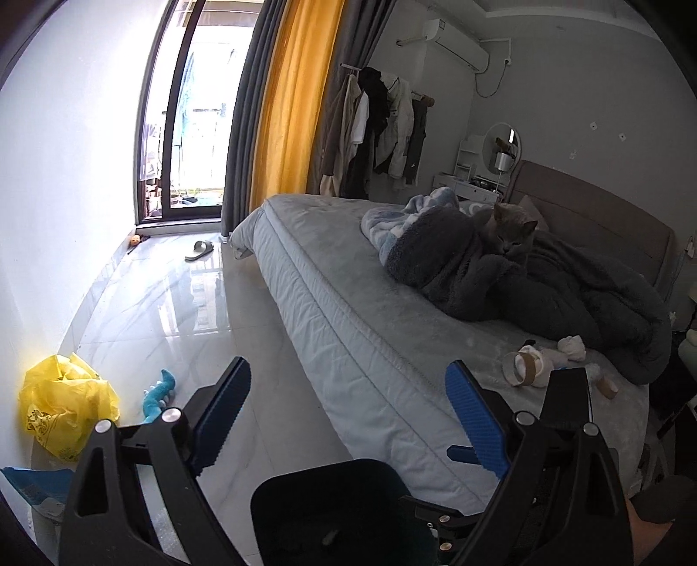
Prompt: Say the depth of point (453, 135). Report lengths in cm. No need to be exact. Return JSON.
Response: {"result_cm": 231}

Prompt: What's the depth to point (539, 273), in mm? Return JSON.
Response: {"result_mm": 520}

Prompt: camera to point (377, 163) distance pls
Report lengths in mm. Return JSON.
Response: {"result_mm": 2059}

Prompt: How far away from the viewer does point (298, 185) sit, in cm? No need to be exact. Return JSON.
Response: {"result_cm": 185}

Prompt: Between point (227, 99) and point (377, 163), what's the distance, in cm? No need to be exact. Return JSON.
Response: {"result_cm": 135}

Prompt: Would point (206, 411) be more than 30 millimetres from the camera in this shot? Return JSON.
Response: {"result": true}

